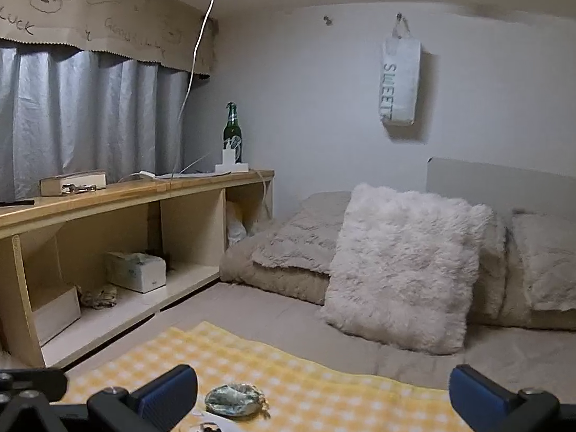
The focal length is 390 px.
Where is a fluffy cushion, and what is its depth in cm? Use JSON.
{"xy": [403, 270], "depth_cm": 86.4}
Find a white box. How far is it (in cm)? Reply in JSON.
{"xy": [141, 272], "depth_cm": 91.7}
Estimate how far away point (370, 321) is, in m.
0.875
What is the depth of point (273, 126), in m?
1.369
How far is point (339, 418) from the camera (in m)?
0.615
